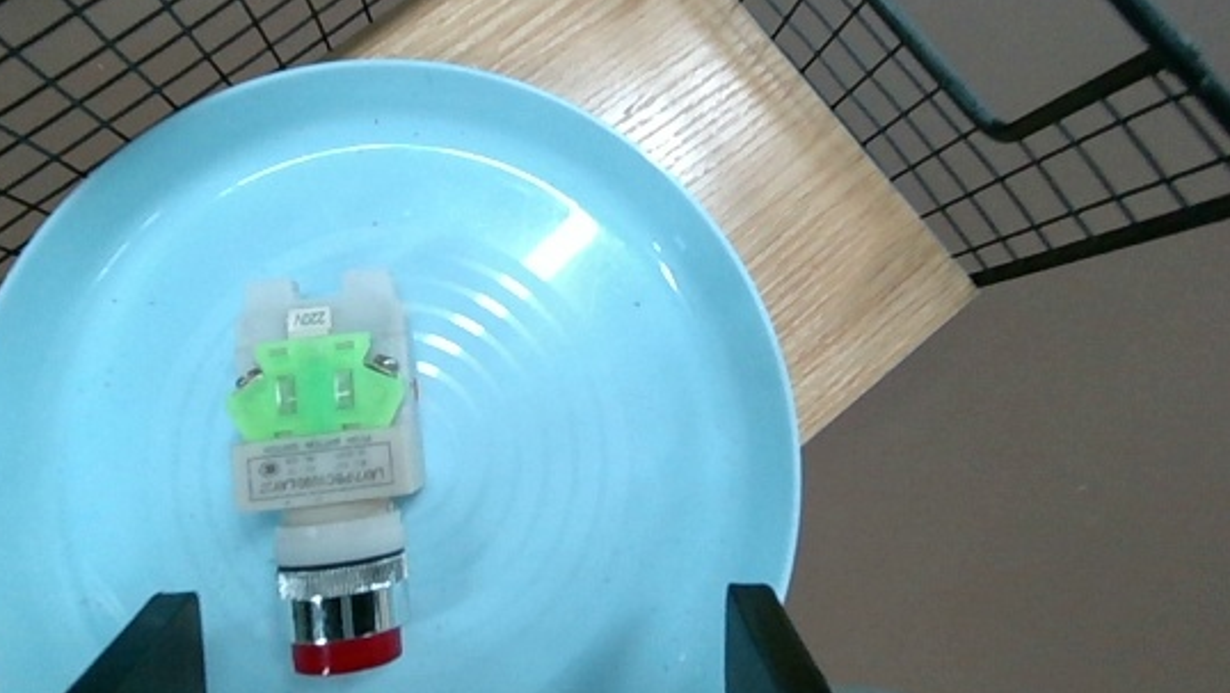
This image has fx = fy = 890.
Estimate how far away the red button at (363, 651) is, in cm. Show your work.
True size ≈ 2.3 cm
Endpoints: (293, 662), (402, 646)
Size in the image = sqrt((402 - 293)^2 + (662 - 646)^2) = 110 px
Depth = focal length * true size / size in the image = 890 * 2.3 / 110 = 18.6 cm
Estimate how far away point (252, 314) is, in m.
0.195
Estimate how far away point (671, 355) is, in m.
0.217
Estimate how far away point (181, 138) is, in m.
0.203
